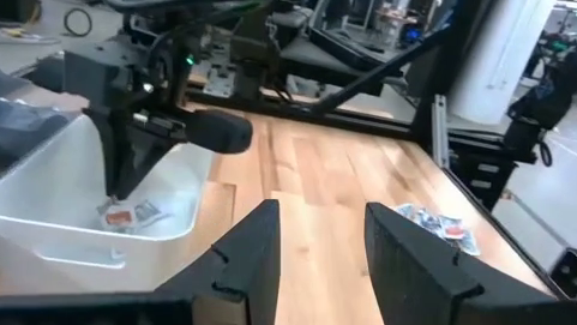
The z-distance from the camera to pixel (211,215) is 47 cm.
Pixel (564,83) and pixel (362,154) are 49 cm apart.
The distance from pixel (538,114) to pixel (446,83) is 26 cm.
